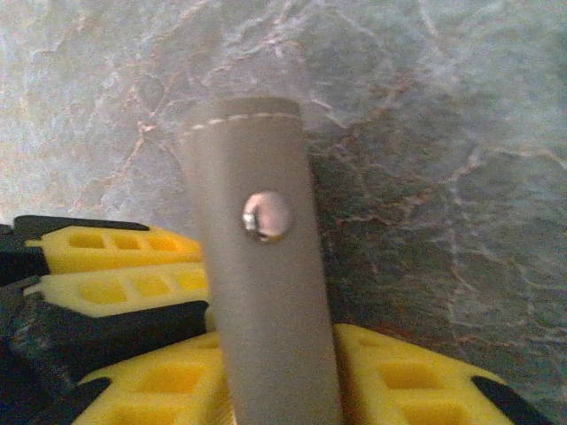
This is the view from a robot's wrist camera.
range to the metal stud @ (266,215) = 5 cm
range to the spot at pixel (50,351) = 6 cm
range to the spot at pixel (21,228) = 10 cm
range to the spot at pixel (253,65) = 10 cm
